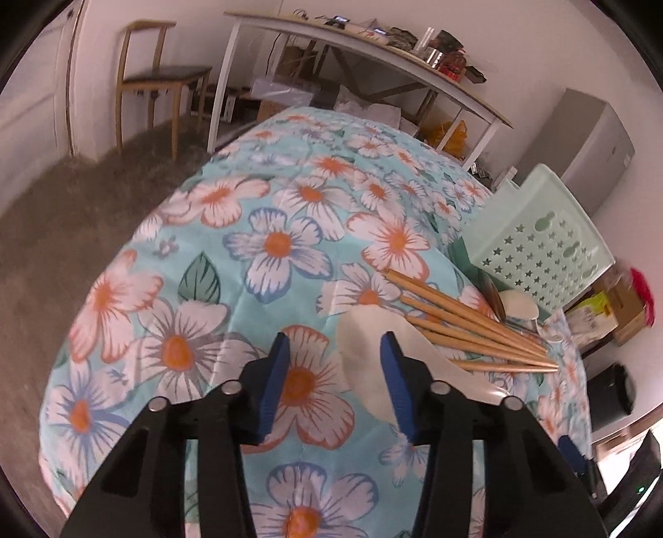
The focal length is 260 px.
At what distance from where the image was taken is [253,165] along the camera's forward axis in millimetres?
212

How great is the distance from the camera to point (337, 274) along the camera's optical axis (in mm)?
157

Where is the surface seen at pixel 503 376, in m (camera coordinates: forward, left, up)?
(0.164, -0.142, -0.081)

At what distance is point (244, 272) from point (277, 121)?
0.298 metres

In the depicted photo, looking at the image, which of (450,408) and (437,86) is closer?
(450,408)

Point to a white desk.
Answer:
(352, 42)

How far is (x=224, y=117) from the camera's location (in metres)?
1.278

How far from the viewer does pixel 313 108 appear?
412 millimetres

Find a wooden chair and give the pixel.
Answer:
[158, 78]

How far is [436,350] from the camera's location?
142mm

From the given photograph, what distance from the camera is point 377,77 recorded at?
1.428m

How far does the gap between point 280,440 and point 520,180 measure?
2370 mm

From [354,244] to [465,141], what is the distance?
2.000 meters

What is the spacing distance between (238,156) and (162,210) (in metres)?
0.109

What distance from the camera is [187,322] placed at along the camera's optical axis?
4.27 inches

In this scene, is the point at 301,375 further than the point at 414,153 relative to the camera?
No

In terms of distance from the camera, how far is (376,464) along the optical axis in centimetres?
9.9

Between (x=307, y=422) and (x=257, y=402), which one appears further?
(x=307, y=422)

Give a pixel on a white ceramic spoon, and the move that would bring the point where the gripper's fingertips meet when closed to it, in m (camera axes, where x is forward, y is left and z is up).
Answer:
(363, 351), offset (-0.007, -0.016, -0.002)

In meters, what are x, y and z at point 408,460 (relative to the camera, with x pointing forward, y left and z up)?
(0.104, -0.040, -0.095)
